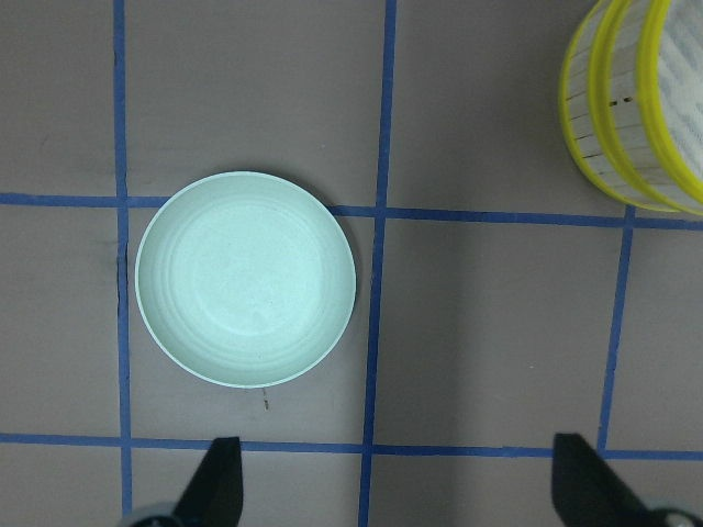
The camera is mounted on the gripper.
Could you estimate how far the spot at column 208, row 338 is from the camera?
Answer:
19.0 in from the camera.
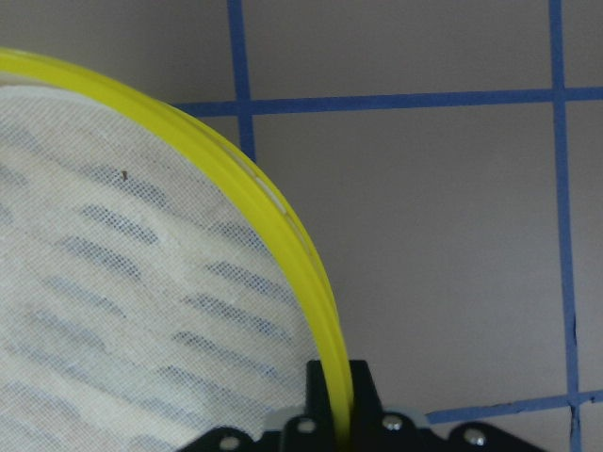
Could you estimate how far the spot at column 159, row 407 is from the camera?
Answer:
6.2 in from the camera.
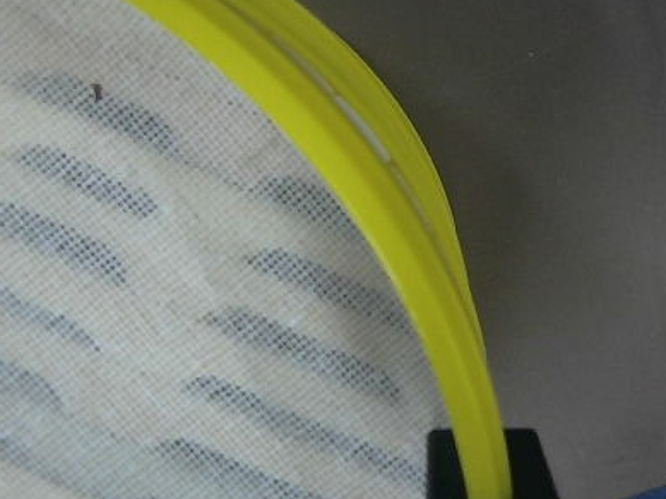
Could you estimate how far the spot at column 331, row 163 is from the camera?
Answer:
4.4 in from the camera.
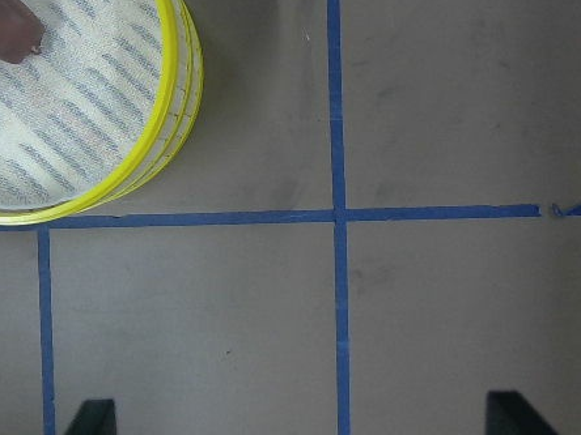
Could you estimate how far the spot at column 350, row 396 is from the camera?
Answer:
19.5 in from the camera.
